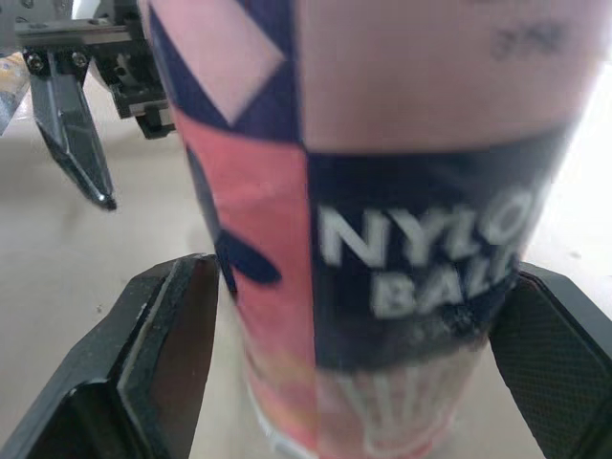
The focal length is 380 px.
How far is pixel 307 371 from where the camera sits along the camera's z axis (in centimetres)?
6.5

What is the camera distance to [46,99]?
0.124 meters

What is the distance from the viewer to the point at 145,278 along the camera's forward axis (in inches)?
2.86

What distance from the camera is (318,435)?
78 mm

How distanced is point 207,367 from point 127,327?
1.01 inches

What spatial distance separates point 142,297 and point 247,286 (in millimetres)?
22

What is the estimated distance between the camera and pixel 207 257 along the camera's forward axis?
84 millimetres

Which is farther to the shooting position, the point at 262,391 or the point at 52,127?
the point at 52,127

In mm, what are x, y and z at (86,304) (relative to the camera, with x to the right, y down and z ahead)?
(-82, 27, 137)

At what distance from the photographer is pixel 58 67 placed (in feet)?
0.437

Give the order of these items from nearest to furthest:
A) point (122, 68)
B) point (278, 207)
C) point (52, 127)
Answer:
point (278, 207)
point (52, 127)
point (122, 68)

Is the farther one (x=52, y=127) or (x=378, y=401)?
(x=52, y=127)

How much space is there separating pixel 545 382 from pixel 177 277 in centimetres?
7.2

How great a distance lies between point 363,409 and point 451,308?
0.085ft

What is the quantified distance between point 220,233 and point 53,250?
0.140m

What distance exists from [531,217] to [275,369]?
0.174 ft

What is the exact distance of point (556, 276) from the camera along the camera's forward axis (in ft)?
0.240

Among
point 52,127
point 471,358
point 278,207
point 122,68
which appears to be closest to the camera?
point 278,207

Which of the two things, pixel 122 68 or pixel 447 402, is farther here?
pixel 122 68

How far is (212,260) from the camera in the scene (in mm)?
86

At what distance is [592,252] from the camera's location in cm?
15.8

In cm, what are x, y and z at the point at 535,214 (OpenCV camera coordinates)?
(4.0, -0.3, 6.6)

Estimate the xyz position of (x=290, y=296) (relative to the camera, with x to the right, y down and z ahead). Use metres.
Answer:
(-0.003, 0.010, 0.058)
